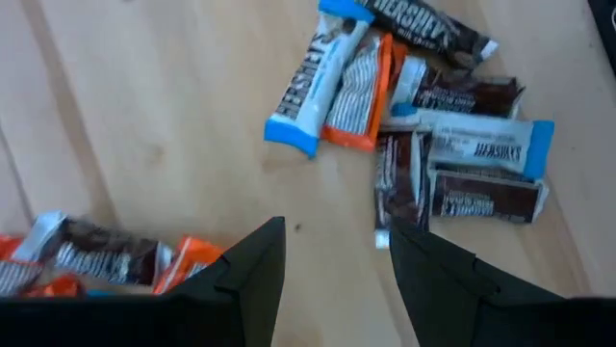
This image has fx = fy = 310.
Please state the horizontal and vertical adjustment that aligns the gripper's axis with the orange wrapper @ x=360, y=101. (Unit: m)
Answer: Move the gripper 0.016 m right and 0.036 m up.
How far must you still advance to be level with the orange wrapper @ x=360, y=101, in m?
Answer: About 0.071 m, forward only.
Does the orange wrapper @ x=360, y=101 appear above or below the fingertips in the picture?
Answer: In the picture, the orange wrapper @ x=360, y=101 is above the fingertips.
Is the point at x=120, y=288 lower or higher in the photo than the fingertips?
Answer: The point at x=120, y=288 is lower in the photo.
